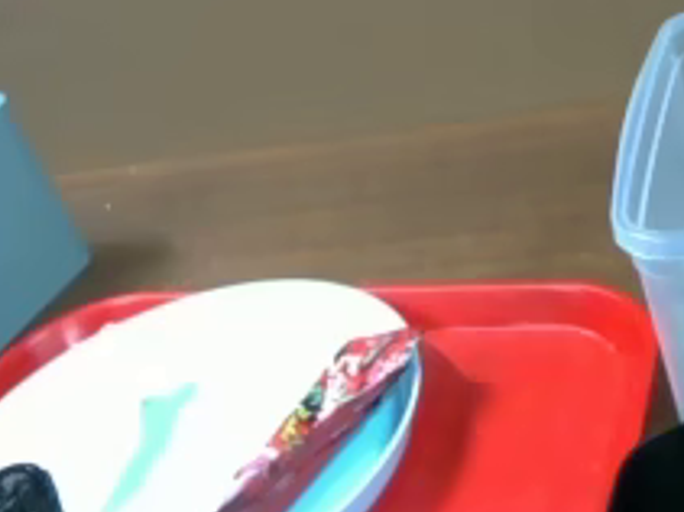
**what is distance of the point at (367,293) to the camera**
18.6 in.

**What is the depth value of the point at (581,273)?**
18.2 in.

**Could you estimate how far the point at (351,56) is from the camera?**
25.5 in.

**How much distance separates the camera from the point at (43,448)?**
18.2 in.

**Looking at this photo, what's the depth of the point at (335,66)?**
25.8 in.

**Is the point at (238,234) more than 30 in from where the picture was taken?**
No.

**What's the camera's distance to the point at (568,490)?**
13.9 in.

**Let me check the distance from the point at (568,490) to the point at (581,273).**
5.2 in.

